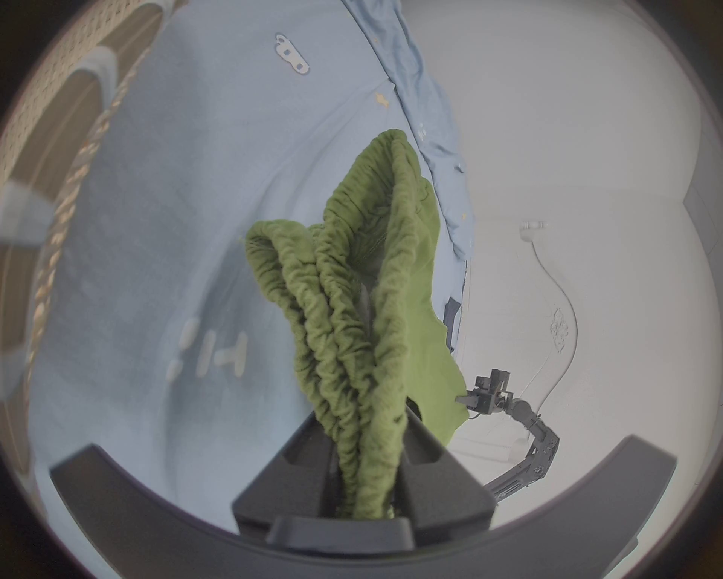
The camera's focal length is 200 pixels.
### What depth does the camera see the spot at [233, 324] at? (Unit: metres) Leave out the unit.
0.098

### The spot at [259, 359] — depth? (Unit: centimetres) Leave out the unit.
11.2

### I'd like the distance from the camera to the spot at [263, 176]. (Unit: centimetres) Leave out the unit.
10.6

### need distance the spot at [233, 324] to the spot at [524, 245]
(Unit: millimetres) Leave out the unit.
1431

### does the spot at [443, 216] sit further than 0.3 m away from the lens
Yes.

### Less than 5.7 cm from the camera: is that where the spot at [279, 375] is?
No.

